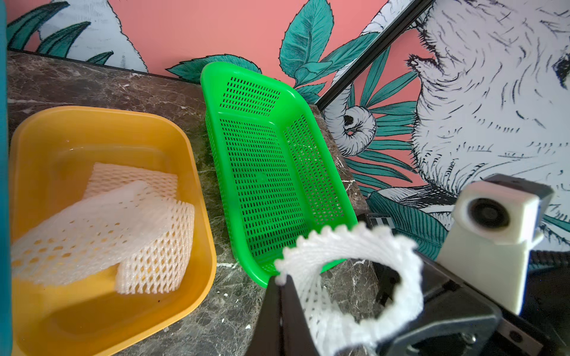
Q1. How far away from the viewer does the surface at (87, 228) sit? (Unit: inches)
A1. 6.6

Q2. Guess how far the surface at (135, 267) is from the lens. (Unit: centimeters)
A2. 21.4

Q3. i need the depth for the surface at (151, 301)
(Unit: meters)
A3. 0.242

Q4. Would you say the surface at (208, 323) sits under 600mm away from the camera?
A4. Yes

